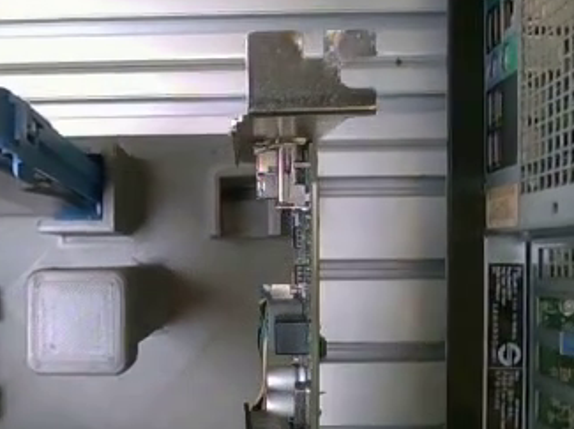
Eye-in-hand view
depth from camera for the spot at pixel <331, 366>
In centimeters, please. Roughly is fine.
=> Roughly 32cm
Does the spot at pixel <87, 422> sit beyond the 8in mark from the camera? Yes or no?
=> Yes
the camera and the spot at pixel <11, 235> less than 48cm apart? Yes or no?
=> Yes
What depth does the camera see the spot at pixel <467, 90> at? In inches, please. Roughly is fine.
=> Roughly 12in
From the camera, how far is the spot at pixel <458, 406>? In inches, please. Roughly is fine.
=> Roughly 12in
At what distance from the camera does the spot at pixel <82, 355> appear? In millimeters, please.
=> Roughly 173mm
